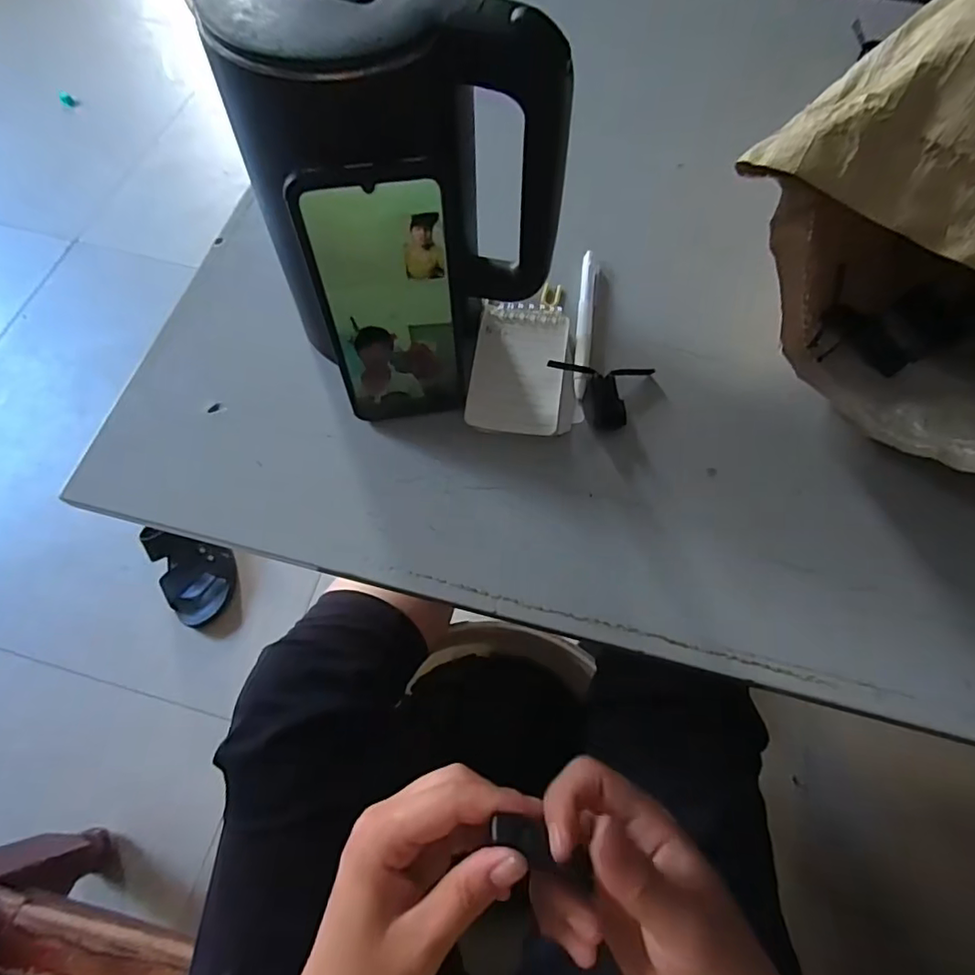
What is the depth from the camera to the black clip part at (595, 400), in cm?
39.7
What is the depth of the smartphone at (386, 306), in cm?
33.3
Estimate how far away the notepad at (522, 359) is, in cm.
41.1
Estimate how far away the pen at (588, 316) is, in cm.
42.3
